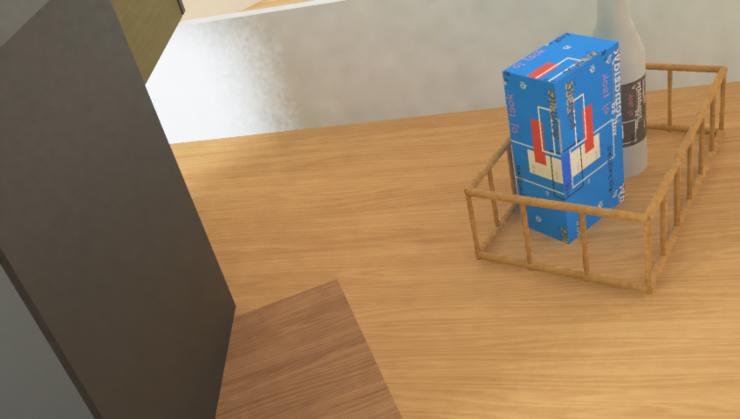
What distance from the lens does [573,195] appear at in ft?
2.45

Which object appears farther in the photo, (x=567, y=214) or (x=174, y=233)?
(x=567, y=214)

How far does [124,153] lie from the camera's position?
59.1 centimetres

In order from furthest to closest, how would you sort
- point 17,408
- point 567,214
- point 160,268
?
point 567,214 → point 160,268 → point 17,408

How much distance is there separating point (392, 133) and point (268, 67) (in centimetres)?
20.1

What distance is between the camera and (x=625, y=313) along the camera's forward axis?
67.5 cm

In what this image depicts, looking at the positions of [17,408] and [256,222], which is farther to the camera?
[256,222]

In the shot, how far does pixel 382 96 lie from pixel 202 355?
20.28 inches

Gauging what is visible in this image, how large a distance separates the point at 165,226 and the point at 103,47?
155mm

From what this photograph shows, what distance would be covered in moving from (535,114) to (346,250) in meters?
0.26

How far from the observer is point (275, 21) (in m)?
1.03

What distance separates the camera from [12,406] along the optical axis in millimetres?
464

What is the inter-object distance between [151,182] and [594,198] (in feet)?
1.43

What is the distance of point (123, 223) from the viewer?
564 millimetres

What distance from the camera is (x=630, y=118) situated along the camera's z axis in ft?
2.64

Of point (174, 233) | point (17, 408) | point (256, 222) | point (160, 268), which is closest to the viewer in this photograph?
point (17, 408)

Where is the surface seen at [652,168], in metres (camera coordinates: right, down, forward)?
(0.316, -0.046, 0.851)

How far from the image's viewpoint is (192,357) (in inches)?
25.60

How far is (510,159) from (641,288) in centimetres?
19.9

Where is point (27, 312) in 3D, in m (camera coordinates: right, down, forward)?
(-0.191, 0.057, 0.424)

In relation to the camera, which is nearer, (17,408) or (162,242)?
(17,408)

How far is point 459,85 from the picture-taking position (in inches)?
40.88

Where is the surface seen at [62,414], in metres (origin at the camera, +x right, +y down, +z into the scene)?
(-0.190, 0.126, 0.469)
